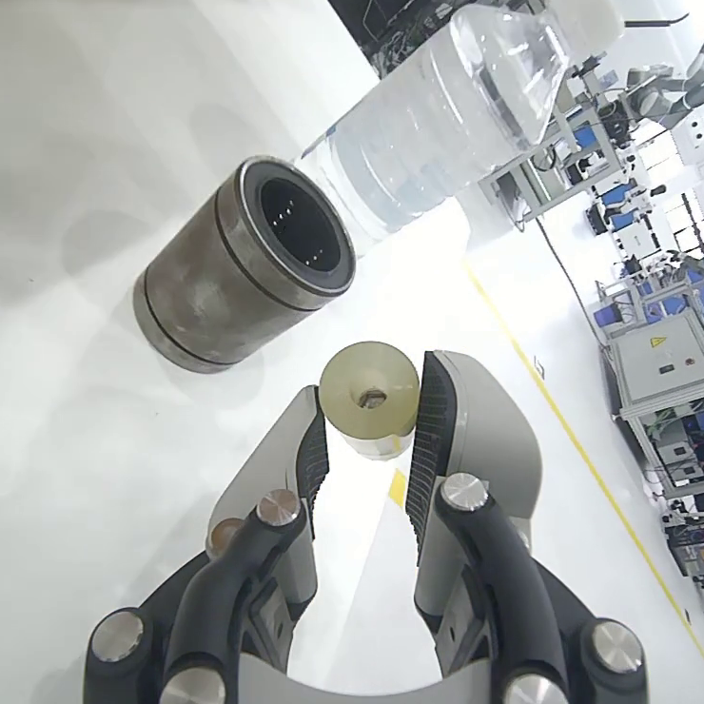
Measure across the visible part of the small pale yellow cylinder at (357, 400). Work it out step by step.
Physical size ≈ 2.5 cm
Opposite edges: (319, 400), (419, 400)
Size in the image = 419 − 319 = 100 px
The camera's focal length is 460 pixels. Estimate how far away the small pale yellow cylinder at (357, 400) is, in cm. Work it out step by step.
Distance from the camera = focal length × physical size / size in the image = 460 × 2.5 / 100 = 11.5 cm
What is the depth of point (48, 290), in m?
0.149
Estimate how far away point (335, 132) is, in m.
0.238
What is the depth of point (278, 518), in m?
0.083
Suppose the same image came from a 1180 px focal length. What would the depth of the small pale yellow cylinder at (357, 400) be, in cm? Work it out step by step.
Distance from the camera = focal length × physical size / size in the image = 1180 × 2.5 / 100 = 29.5 cm
